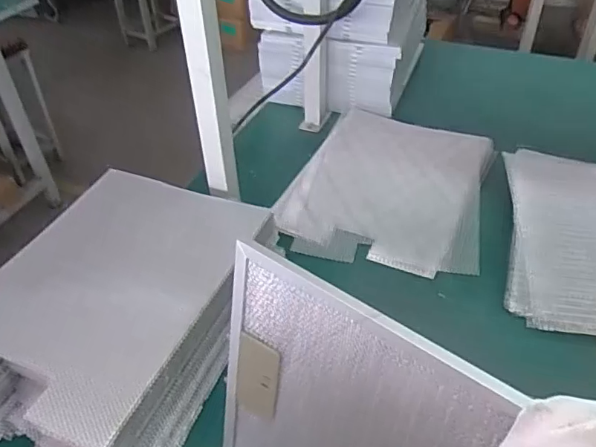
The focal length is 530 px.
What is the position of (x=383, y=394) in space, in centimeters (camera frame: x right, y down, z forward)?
(6.1, 12.3, 37.9)

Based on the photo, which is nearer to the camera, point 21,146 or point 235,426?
point 235,426

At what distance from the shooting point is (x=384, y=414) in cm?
38.7

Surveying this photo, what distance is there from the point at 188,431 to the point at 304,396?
178 mm

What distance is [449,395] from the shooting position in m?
0.332

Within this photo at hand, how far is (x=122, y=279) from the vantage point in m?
0.709

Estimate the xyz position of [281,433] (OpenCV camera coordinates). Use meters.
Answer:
(-0.015, 0.185, 0.467)

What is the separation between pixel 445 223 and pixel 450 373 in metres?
0.453

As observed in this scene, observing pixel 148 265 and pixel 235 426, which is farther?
pixel 148 265

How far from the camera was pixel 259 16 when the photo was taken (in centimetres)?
93.4

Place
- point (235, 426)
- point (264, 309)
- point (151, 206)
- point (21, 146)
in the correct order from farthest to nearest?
1. point (21, 146)
2. point (151, 206)
3. point (235, 426)
4. point (264, 309)

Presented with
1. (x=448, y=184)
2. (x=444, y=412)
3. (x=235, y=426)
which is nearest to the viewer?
(x=444, y=412)

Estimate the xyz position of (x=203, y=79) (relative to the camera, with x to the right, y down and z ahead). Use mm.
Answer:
(-106, -162, 595)

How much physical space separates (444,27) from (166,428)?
2.410 meters

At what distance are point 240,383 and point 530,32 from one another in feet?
7.362

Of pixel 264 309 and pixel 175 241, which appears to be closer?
pixel 264 309

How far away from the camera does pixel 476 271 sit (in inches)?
26.90

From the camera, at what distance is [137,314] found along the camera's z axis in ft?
2.351

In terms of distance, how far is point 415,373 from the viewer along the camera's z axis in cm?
34.2

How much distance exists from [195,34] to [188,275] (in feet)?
1.135

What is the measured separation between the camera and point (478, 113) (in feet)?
4.048

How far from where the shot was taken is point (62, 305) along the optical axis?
25.44 inches

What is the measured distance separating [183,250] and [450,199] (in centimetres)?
39.9
